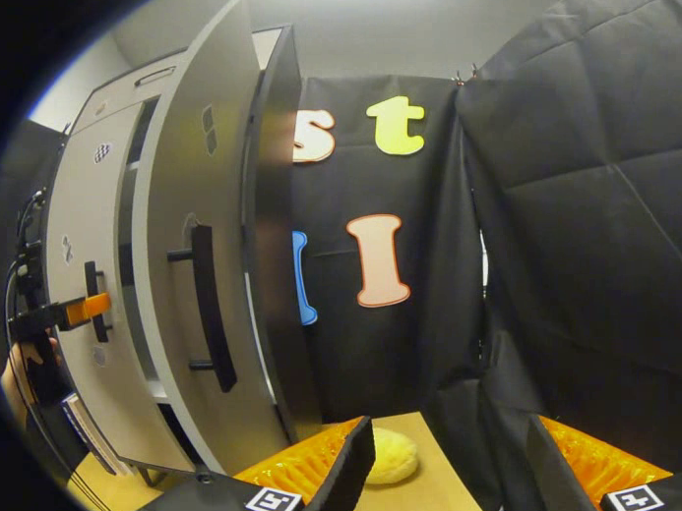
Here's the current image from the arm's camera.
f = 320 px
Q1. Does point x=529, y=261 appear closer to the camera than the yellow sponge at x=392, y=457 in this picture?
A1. No

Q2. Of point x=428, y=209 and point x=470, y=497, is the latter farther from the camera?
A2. No

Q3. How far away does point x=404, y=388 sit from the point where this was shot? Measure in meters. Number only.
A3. 0.978

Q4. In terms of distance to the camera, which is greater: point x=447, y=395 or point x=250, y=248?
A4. point x=447, y=395

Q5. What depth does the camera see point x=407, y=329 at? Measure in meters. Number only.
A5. 0.993

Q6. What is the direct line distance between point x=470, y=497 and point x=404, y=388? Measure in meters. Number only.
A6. 0.561

